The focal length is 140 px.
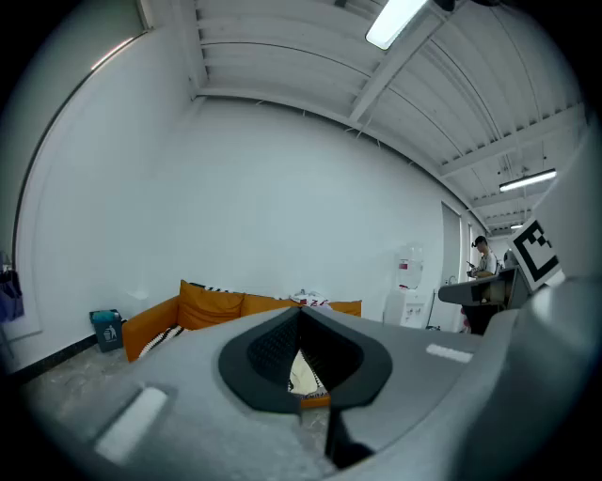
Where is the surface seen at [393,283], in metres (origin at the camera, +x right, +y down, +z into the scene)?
(1.155, 0.562, 1.447)

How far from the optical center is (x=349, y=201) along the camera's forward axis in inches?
55.76

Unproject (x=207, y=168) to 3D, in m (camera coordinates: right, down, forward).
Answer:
(-0.863, -0.657, 1.155)

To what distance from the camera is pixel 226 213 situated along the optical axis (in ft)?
3.81

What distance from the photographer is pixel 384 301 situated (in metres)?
1.40

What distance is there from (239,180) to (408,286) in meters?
1.96

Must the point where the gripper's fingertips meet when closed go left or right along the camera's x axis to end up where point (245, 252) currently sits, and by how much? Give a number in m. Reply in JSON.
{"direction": "left", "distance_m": 0.444}

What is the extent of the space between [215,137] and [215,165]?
37.4 centimetres

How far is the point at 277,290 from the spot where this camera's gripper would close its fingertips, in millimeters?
1174

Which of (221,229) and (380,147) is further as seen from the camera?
(380,147)

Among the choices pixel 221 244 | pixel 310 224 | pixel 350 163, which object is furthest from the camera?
pixel 350 163

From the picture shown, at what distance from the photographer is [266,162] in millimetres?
1279

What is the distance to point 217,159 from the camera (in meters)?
1.18

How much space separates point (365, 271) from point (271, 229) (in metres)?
1.05

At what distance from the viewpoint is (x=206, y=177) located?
1.15m

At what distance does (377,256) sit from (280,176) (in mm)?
1324

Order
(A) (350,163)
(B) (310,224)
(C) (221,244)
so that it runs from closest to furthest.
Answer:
(C) (221,244), (B) (310,224), (A) (350,163)

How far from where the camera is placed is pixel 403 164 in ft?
5.54

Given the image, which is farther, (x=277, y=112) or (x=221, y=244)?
(x=277, y=112)

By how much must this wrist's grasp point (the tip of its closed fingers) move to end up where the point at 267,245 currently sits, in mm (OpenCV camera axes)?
(-262, 28, 1100)

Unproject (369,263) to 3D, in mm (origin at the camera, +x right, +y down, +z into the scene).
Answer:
(773, 291, 1397)

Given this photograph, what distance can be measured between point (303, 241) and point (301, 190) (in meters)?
0.50

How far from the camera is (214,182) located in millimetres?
1162

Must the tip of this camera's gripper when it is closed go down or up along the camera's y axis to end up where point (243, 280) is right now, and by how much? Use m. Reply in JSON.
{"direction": "down", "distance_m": 0.326}

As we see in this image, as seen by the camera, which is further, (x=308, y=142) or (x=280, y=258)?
(x=308, y=142)

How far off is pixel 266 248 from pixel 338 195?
0.89m

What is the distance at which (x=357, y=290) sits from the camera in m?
1.34
